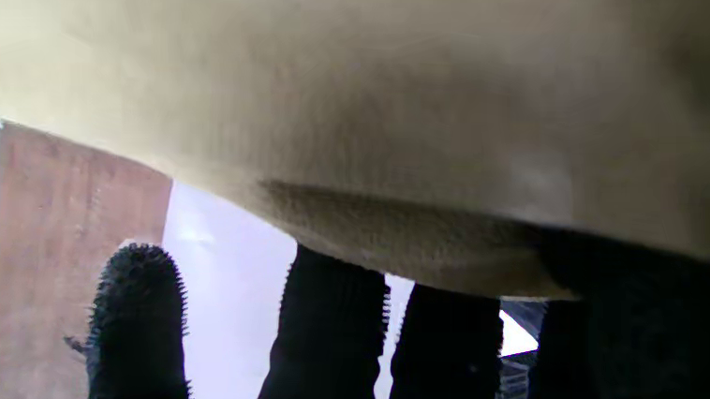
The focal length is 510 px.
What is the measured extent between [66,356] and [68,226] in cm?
12.2

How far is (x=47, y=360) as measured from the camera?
49.6 centimetres

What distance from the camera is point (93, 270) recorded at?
536 millimetres

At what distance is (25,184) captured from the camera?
489mm

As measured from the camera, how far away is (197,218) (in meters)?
0.636

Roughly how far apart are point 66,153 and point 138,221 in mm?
99

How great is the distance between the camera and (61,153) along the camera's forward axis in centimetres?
51.1

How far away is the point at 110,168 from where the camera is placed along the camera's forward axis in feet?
1.784

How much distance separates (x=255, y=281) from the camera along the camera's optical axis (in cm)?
70.6

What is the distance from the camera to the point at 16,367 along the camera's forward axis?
47.9cm

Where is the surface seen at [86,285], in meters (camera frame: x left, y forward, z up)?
(0.260, 0.529, -0.084)

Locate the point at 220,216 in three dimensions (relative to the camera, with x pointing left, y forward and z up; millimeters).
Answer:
(166, 665, -22)

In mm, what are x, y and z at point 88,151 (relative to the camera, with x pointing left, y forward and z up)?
(257, 526, 47)

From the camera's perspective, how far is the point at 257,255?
0.713 m
